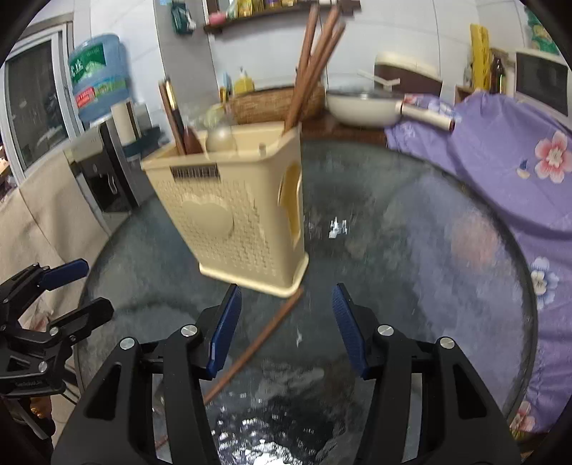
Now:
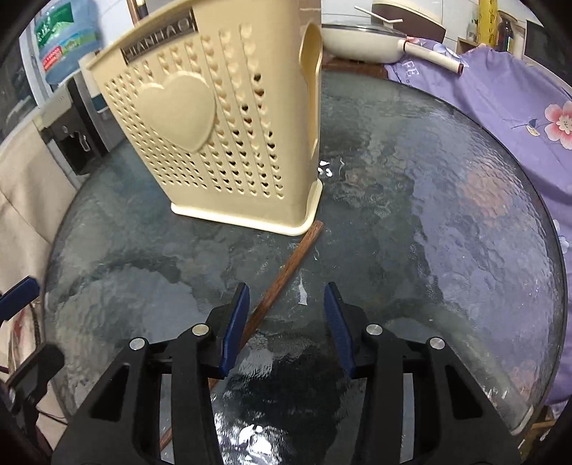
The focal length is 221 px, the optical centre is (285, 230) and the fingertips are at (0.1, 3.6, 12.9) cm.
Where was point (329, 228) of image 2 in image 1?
[309, 291]
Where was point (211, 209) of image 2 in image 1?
[229, 273]
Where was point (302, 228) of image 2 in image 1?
[290, 292]
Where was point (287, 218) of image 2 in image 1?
[279, 285]
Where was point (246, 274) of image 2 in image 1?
[250, 321]
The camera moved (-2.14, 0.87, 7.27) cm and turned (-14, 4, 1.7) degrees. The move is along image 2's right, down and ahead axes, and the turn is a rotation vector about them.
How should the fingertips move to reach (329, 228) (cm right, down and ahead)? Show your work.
Same point in image 1: (309, 291)
Lens distortion: small
With the camera's turn undone = (309, 291) rotated by (14, -4, -1.7) degrees = (294, 235)
Parallax in x = 294 − 329 = -35 px
Pixels from centre = 294 − 285 = 9 px
Depth = (focal length × move right − pixels from centre × move ahead) ÷ parallax = (221 × (-2.14) − 9 × 7.27) ÷ (-35) = (-472.94 − 65.43) ÷ (-35) = -538.37 ÷ (-35) = 15.4 cm
Right of the camera = (x − centre x) × depth ÷ focal length = (329 − 285) × 15.4 ÷ 221 = 3.1 cm
Down from the camera = (y − centre y) × depth ÷ focal length = (228 − 230) × 15.4 ÷ 221 = -0.1 cm
From the fingertips = (right, down, depth) − fingertips = (3.1, -0.1, 15.4) − (0.1, 3.6, 12.9) = (3.0, -3.7, 2.5) cm
Would the fingertips close on that exact spot? no
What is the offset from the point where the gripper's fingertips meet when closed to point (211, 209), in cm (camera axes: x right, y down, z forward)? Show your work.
Same point in image 1: (229, 273)
Lens distortion: too large to triangulate
Depth by eye ≈ 17.2 cm
Right of the camera ≈ -6.0 cm
Down from the camera ≈ -1.7 cm
From the fingertips = (right, down, depth) − fingertips = (-6.0, -1.7, 17.2) − (0.1, 3.6, 12.9) = (-6.1, -5.3, 4.3) cm
Would the fingertips close on that exact spot? no
